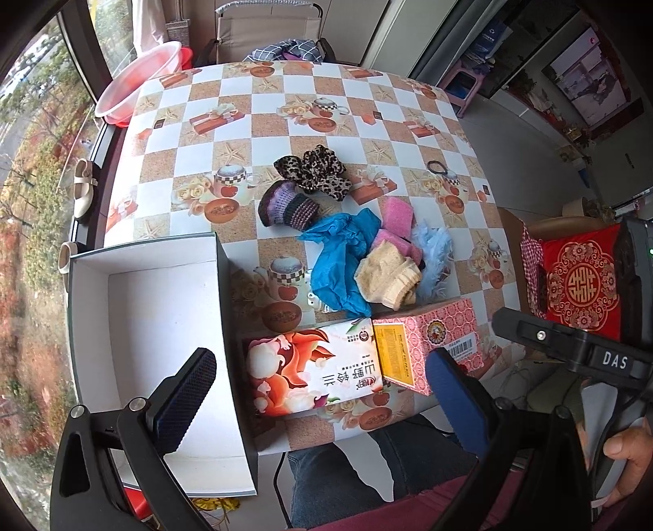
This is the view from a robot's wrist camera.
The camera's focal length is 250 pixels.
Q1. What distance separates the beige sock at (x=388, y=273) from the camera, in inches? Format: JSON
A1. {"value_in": 10.5}

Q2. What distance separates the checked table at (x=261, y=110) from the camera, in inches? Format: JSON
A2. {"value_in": 14.9}

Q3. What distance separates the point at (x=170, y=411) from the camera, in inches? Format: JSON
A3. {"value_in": 2.7}

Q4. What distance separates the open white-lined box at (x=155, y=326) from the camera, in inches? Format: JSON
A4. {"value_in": 11.1}

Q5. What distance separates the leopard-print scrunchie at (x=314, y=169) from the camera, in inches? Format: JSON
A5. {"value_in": 13.2}

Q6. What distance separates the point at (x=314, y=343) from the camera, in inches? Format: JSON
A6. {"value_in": 10.5}

